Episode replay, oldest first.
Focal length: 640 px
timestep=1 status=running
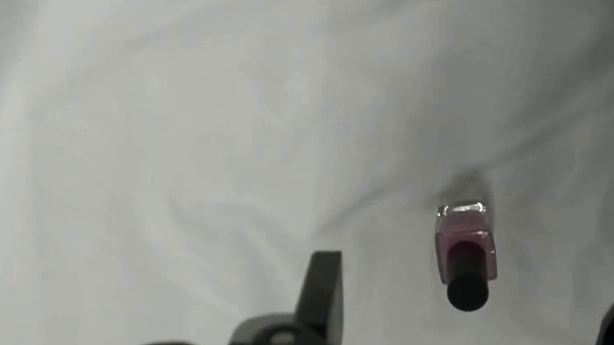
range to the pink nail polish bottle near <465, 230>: 28.9cm.
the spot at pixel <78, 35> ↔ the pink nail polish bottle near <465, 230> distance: 22.1cm.
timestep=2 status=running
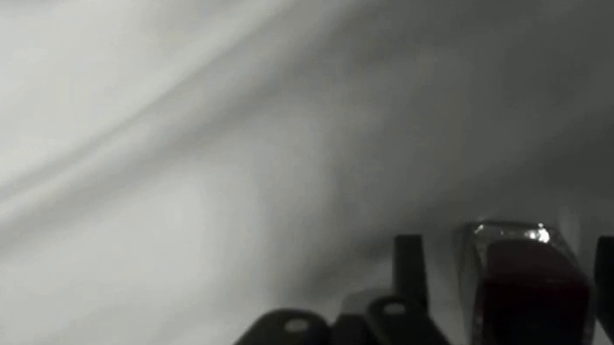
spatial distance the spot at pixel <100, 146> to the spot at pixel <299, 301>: 7.1cm.
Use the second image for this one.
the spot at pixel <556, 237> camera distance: 16.8cm.
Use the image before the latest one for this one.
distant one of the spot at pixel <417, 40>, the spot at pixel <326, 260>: The spot at pixel <417, 40>.
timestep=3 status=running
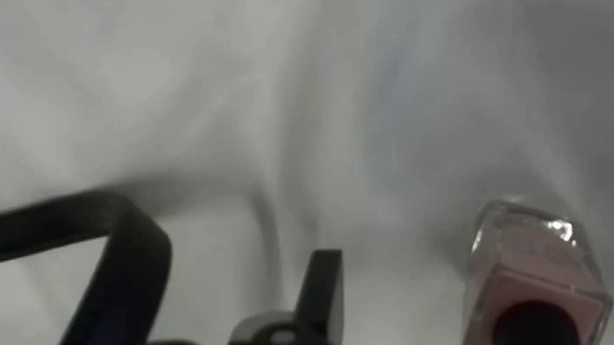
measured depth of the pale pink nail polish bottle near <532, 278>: 13.0cm.
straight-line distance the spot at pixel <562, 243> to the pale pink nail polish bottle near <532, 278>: 2.3cm.
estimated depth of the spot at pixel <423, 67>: 16.3cm.
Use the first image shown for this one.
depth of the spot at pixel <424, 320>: 34.3cm.
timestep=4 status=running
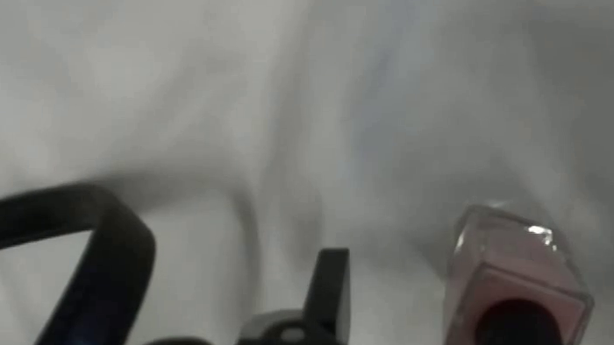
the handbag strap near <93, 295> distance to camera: 14.3cm.
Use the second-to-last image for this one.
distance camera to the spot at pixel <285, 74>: 17.3cm.
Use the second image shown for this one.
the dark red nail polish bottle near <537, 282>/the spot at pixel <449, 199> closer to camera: The dark red nail polish bottle near <537, 282>.
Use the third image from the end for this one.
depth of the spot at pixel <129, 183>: 19.0cm.
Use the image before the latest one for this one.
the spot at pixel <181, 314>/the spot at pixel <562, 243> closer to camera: The spot at pixel <562, 243>.
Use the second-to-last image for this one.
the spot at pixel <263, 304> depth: 19.8cm.
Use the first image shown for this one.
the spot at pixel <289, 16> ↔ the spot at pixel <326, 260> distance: 19.7cm.
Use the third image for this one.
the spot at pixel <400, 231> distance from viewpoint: 17.9cm.
